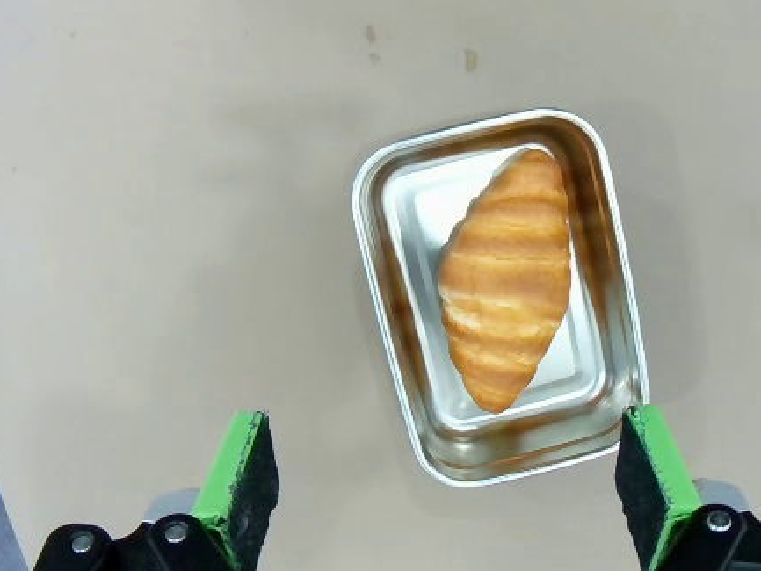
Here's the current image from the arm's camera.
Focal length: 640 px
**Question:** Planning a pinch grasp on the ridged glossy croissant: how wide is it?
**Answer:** ~2.7 inches.

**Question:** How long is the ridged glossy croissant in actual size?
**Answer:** ~5.2 inches.

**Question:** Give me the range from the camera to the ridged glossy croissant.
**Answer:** ~12.6 inches.

